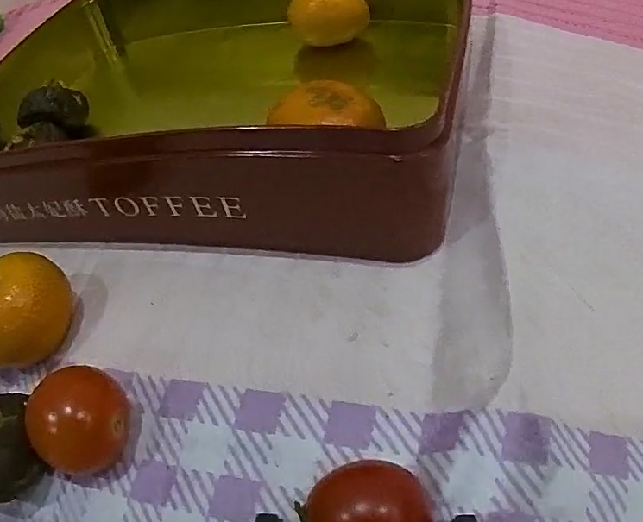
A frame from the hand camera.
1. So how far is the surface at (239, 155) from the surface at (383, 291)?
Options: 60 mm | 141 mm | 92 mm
60 mm
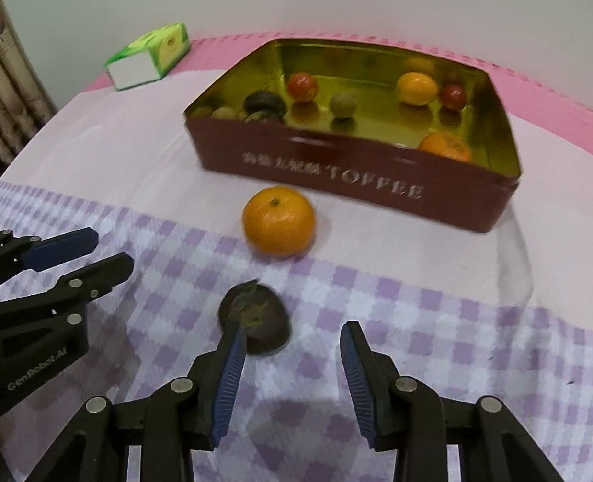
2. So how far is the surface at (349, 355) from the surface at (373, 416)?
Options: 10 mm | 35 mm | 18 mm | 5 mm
35 mm
